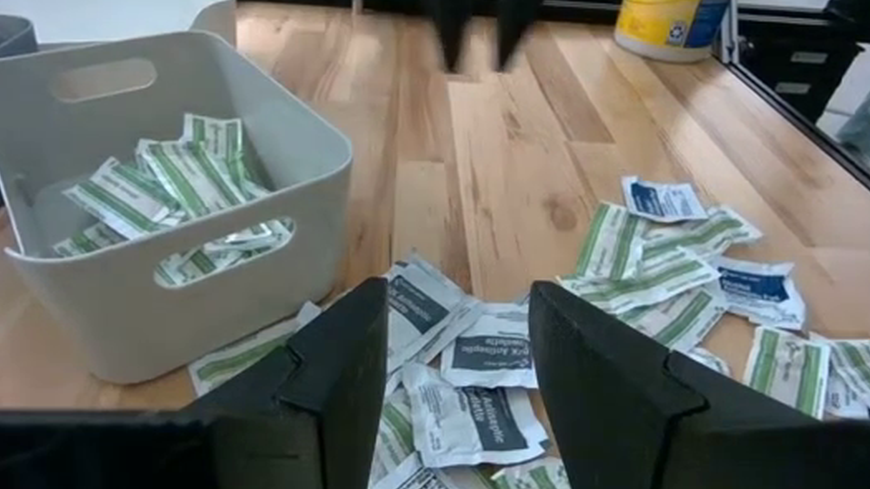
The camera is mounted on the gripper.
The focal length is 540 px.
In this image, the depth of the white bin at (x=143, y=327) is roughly 213 mm.
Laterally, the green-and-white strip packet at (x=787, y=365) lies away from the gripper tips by 173 mm right.
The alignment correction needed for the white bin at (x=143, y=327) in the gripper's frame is 121 mm left and 58 mm down.
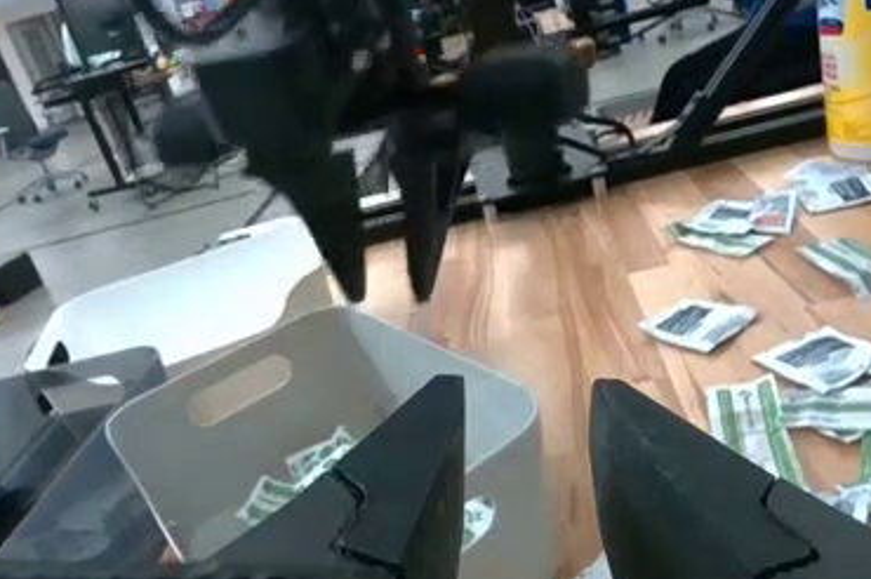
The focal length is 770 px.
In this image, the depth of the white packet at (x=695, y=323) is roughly 442 mm.
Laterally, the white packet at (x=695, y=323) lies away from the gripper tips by 120 mm right.
